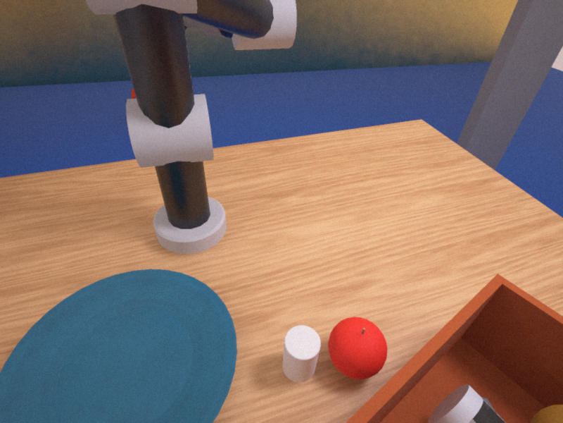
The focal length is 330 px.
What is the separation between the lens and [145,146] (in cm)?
41.2

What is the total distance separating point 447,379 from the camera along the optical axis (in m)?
0.399

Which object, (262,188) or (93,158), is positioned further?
(93,158)

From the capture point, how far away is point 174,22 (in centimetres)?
33.7

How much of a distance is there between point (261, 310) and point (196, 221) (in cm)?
17.4

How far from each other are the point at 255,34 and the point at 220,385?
0.495 meters

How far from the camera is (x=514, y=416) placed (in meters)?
0.371

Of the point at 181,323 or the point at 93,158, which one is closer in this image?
the point at 181,323

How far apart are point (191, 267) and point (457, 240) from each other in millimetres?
455

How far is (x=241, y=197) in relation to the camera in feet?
2.139

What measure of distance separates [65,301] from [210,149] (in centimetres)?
27.8

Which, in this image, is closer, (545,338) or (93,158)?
(545,338)

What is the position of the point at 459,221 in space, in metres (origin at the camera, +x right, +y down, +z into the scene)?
(0.332, 0.019, 0.620)

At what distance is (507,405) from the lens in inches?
14.93

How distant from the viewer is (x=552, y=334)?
34.1cm

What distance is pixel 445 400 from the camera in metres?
0.341

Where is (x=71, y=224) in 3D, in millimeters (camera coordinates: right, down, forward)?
(-366, 23, 578)
